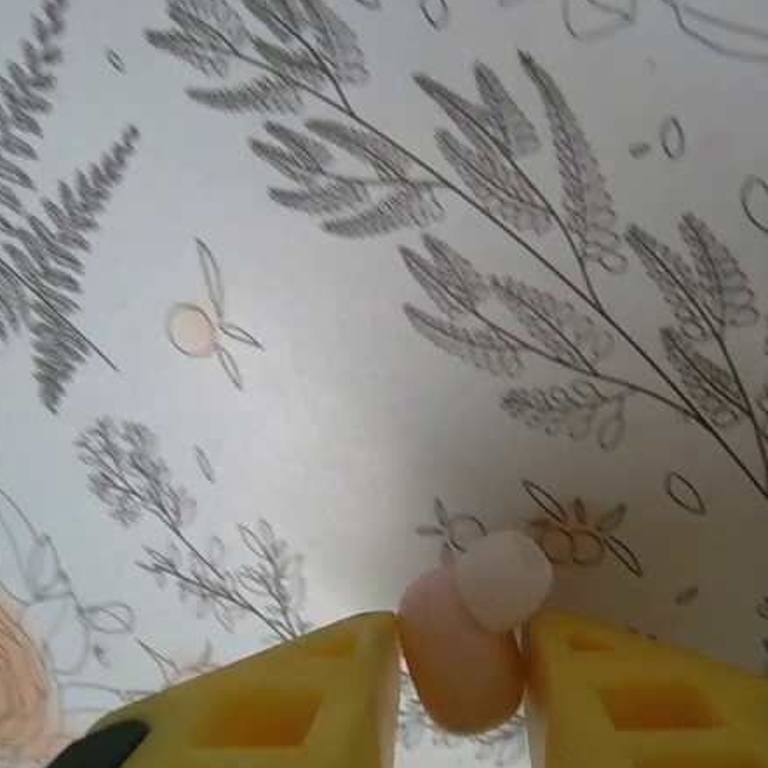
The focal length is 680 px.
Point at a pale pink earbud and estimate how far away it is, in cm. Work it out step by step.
Position in the image: (460, 610)
Edge pixels: (442, 725), (490, 534)
Apparent size = √((490 - 442)² + (725 - 534)²) = 197 px
Physical size ≈ 2.7 cm
Depth = focal length × physical size / apparent size = 680 × 2.7 / 197 = 9.3 cm
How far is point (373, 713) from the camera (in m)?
0.071
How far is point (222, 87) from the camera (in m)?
0.096
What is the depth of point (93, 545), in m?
0.118
